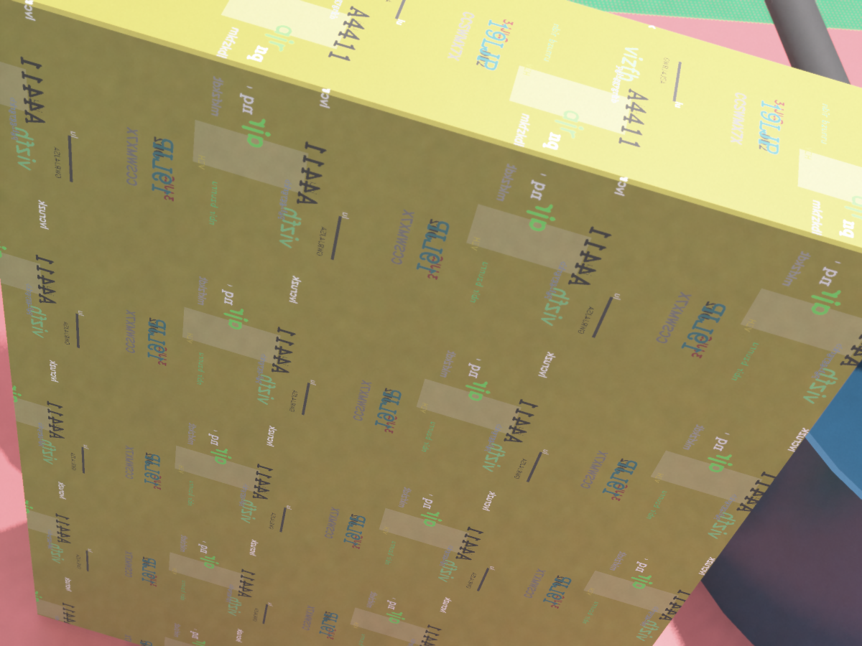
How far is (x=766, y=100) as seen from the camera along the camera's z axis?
0.292 m

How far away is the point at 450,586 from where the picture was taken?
40.4 cm

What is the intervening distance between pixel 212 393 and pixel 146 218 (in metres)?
0.066

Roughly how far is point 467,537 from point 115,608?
16.0 cm

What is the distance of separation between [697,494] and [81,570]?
9.00 inches

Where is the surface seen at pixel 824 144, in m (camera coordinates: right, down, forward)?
(0.088, -0.040, 0.286)

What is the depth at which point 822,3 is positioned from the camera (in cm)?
248.1

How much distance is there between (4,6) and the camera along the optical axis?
0.269 metres

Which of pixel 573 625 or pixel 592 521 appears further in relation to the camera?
pixel 573 625

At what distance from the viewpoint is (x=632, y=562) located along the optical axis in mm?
371

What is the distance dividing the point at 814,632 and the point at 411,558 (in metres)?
0.199

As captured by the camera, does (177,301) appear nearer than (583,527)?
Yes

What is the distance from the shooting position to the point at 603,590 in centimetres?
38.6

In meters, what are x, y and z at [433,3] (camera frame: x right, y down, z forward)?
(0.001, -0.073, 0.292)

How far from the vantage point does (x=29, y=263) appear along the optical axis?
33.1 cm

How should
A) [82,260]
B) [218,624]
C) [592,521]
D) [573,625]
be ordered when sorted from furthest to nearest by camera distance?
[218,624] > [573,625] > [592,521] > [82,260]

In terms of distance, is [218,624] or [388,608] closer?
[388,608]

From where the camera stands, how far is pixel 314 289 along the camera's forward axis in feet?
1.029

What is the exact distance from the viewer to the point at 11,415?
0.542m

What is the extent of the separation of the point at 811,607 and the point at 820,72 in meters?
0.247

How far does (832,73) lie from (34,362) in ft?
1.296

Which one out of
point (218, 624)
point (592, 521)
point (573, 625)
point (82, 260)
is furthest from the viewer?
point (218, 624)

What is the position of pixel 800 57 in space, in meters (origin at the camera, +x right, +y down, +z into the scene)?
(0.174, -0.125, 0.600)
